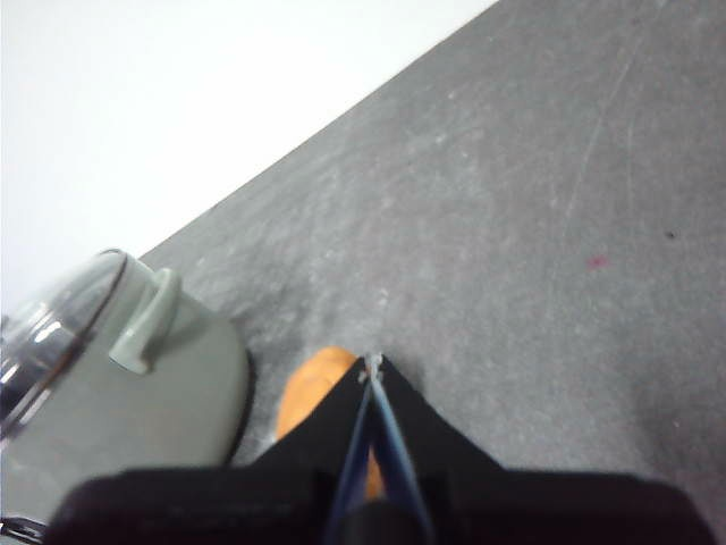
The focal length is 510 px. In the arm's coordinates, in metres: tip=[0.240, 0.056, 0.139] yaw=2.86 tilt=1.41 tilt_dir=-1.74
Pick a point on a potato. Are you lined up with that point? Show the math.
Potato: pixel (312, 392)
Going straight down, the gripper lands: below the picture
Error right in the picture ≈ -0.075 m
Error up in the picture ≈ 0.079 m
Picture right, in the arm's axes = (cos(yaw), sin(yaw)) = (cos(2.86), sin(2.86)) = (-0.961, 0.278)
Picture up, in the arm's axes = (-sin(yaw), cos(yaw)) = (-0.278, -0.961)
Move = error right × picture right + error up × picture up = -0.075 × (-0.961, 0.278) + 0.079 × (-0.278, -0.961) = (0.050, -0.097) m
New position = tip + move = (0.240, 0.056) + (0.050, -0.097) = (0.290, -0.041) m
Length of the move = √(0.050² + (-0.097)²) = 0.109 m
Lined up (within 0.02 m)? 0.109 ≥ 0.02, so no
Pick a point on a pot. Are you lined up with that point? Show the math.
Pot: pixel (114, 386)
Going straight down, the gripper lands: below the picture
Error right in the picture ≈ -0.200 m
Error up in the picture ≈ 0.121 m
Picture right, in the arm's axes = (cos(yaw), sin(yaw)) = (cos(2.86), sin(2.86)) = (-0.961, 0.278)
Picture up, in the arm's axes = (-sin(yaw), cos(yaw)) = (-0.278, -0.961)
Move = error right × picture right + error up × picture up = -0.200 × (-0.961, 0.278) + 0.121 × (-0.278, -0.961) = (0.159, -0.172) m
New position = tip + move = (0.240, 0.056) + (0.159, -0.172) = (0.399, -0.116) m
Length of the move = √(0.159² + (-0.172)²) = 0.234 m
Lined up (within 0.02 m)? 0.234 ≥ 0.02, so no
